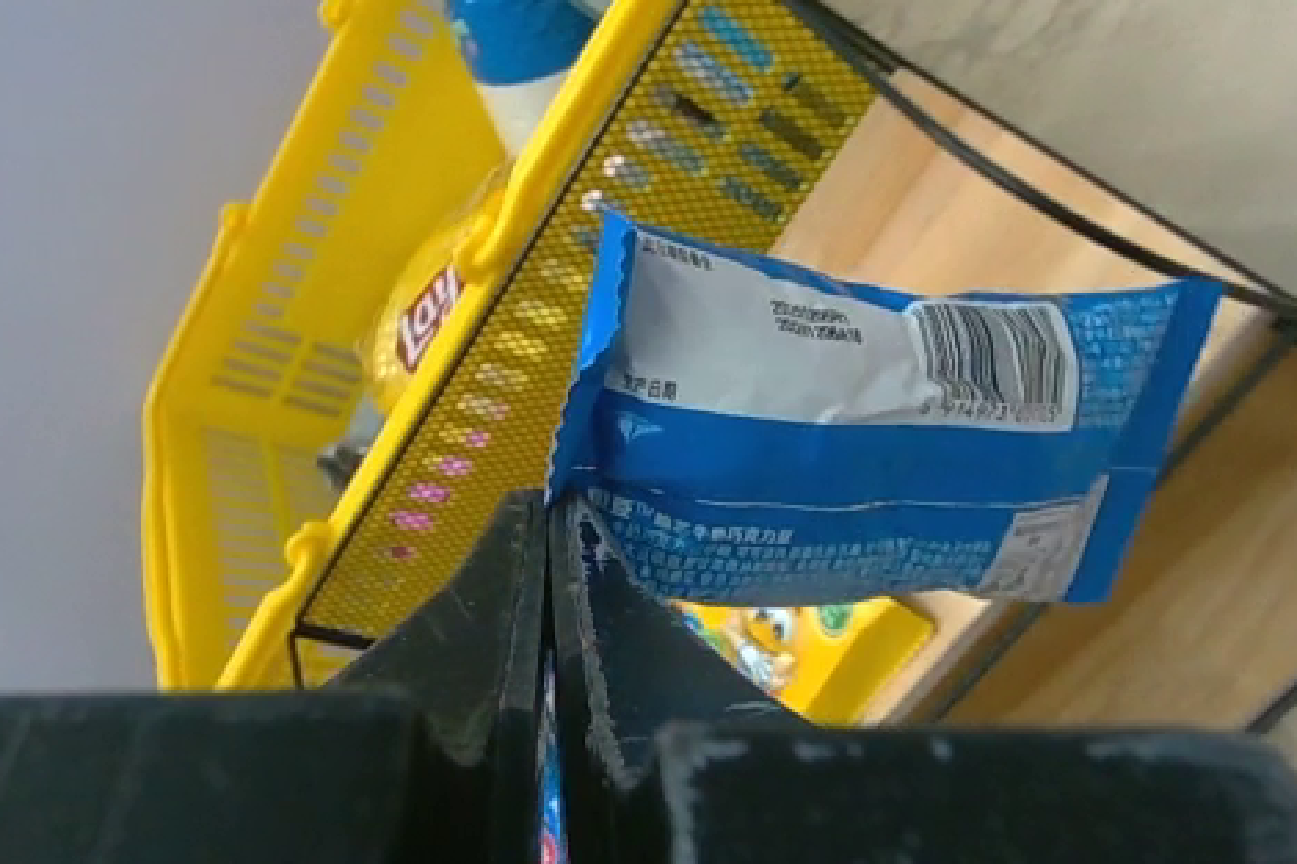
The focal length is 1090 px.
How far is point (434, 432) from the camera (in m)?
0.429
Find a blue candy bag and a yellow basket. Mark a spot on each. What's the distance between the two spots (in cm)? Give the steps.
Blue candy bag: pixel (787, 434), depth ≈ 14.7 cm
Yellow basket: pixel (387, 150), depth ≈ 66.6 cm
Difference across the image ≈ 20.0 cm
Depth difference = 66.6 − 14.7 = 51.9 cm
Distance = √(difference across the image² + depth difference²) = √(20.0² + 51.9²) = 55.6 cm
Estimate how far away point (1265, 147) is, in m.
0.415
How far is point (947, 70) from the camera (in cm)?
55.8
